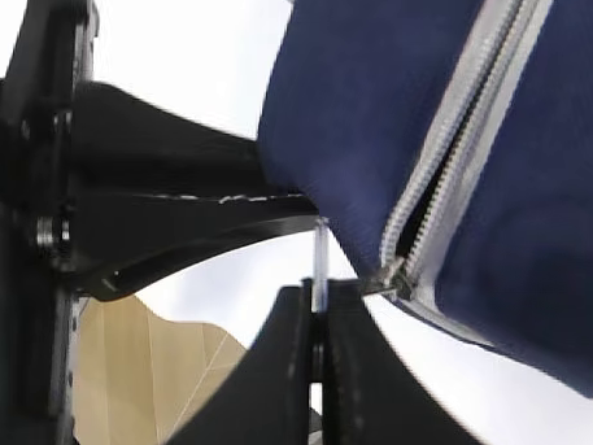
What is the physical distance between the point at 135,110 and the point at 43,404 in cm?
8.0

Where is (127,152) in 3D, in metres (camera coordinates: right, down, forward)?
(-0.046, -0.019, 0.176)

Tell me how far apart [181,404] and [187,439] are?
4.584 ft

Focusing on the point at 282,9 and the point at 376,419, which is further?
the point at 282,9

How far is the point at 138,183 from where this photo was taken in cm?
17.9

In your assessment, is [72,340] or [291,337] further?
[72,340]

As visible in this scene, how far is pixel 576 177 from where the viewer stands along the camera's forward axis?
13.7cm

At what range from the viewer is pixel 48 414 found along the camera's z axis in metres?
0.166

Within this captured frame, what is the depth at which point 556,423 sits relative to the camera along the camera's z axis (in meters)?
0.324

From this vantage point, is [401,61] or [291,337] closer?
[291,337]

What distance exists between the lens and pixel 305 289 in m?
0.114

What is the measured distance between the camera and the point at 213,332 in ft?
4.507

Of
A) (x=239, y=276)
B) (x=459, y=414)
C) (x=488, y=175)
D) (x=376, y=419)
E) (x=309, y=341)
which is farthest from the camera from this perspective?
(x=239, y=276)

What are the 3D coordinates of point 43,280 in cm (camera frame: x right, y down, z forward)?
(-6.6, 1.5, 17.0)

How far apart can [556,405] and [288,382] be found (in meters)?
0.284

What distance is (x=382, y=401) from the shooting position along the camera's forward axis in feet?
0.262

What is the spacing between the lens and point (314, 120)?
0.168 m

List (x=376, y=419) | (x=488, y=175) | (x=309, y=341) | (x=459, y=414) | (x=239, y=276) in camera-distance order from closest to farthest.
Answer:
(x=376, y=419)
(x=309, y=341)
(x=488, y=175)
(x=459, y=414)
(x=239, y=276)

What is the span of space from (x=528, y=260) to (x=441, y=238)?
0.021 metres

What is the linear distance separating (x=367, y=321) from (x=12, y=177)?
106 mm

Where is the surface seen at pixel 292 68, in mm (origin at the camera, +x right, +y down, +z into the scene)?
(-1, -42, 172)

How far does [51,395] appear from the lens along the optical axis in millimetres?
167
